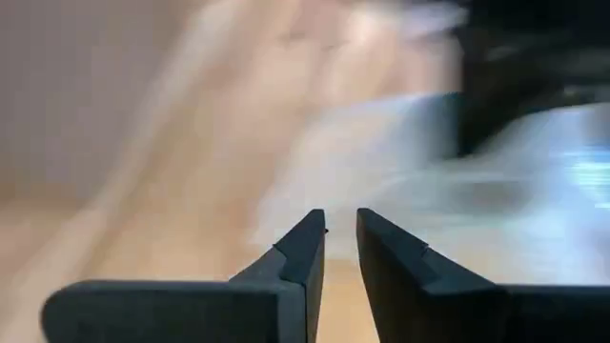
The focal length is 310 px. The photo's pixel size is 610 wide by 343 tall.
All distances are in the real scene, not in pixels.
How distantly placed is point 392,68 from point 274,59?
0.410ft

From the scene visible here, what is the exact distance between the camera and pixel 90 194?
260mm

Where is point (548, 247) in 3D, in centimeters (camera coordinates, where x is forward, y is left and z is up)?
(24.1, -19.0, -5.8)

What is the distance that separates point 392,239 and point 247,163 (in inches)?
8.20

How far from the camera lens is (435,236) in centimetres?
24.6

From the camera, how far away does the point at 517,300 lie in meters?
0.04

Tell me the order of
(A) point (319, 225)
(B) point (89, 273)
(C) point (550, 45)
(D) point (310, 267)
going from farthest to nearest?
(B) point (89, 273), (C) point (550, 45), (A) point (319, 225), (D) point (310, 267)

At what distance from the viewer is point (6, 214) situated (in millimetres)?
255

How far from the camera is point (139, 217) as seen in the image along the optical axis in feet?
0.83

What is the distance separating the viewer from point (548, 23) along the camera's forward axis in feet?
0.41

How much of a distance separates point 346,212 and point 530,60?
16.0 cm

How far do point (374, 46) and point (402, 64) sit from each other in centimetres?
3.9

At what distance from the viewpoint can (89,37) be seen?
34.2 centimetres

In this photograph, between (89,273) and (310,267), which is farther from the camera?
(89,273)

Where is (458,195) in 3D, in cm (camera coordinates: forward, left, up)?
(26.1, -12.8, -1.8)

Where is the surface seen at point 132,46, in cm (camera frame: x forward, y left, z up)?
(33.5, 19.2, 14.1)

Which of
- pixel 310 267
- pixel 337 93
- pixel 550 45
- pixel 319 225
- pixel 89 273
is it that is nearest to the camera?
pixel 310 267

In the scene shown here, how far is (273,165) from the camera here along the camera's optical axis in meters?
0.27

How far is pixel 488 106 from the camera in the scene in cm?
16.4

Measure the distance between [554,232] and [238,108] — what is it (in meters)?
0.29

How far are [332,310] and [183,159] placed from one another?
17.9 centimetres

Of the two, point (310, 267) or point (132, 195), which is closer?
point (310, 267)

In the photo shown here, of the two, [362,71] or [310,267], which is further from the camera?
[362,71]
